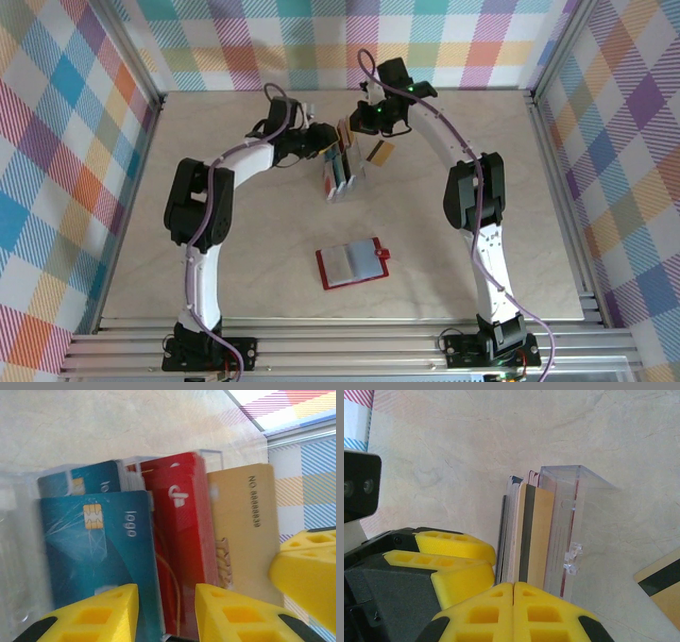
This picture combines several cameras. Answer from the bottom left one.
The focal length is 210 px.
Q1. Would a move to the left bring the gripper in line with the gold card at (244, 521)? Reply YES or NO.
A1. NO

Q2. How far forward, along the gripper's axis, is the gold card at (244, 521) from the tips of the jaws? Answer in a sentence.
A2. The approach-axis offset between the TCP and the gold card at (244, 521) is 2 centimetres.

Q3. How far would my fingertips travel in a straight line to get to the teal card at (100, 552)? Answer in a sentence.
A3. Distance from the claw tips to the teal card at (100, 552) is estimated at 4 centimetres.

